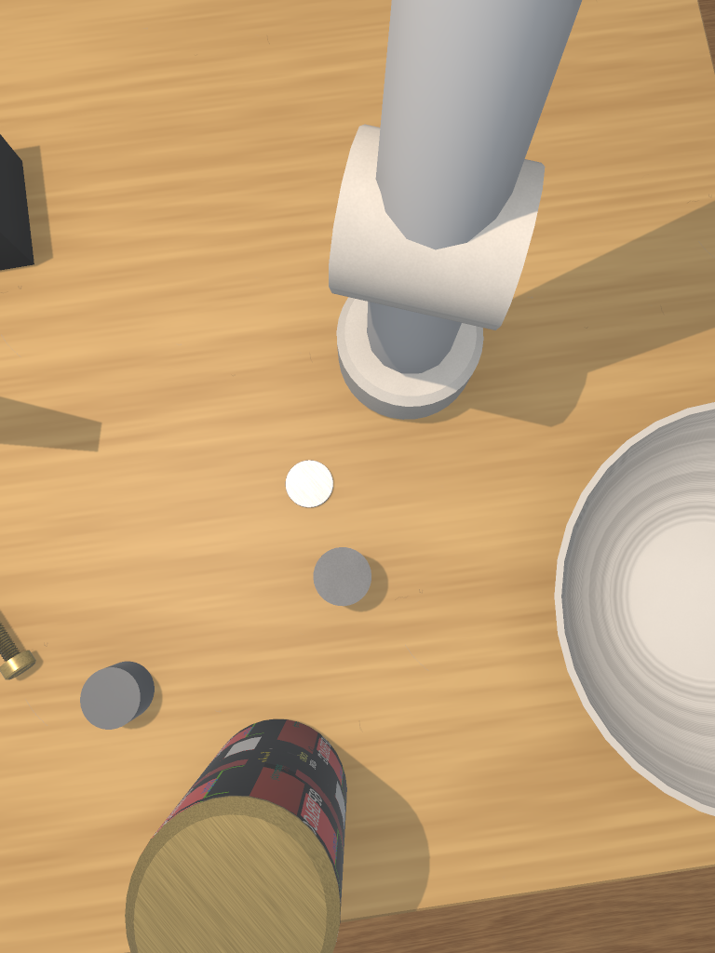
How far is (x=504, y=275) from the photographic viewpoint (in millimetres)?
203

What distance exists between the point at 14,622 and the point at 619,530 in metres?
0.302

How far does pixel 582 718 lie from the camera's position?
12.92 inches

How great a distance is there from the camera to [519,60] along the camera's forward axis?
0.469 ft

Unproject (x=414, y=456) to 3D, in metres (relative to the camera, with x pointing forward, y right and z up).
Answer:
(0.347, 0.029, 0.010)

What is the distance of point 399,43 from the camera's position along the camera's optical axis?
151 mm

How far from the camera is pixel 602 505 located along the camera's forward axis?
1.031 feet

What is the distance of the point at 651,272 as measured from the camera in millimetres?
360

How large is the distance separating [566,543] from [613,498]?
0.154ft

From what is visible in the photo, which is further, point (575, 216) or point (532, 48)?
point (575, 216)

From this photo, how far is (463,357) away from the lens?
1.042ft

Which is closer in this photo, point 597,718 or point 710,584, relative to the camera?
point 597,718

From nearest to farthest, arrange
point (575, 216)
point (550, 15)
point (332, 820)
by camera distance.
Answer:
point (550, 15)
point (332, 820)
point (575, 216)

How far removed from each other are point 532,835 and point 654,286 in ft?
0.932

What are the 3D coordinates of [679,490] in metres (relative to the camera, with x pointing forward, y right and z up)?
(0.333, 0.158, -0.007)

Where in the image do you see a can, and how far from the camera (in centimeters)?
(248, 852), 20.6 centimeters

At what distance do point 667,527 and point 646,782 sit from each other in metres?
0.123

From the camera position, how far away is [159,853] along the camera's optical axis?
0.206 meters
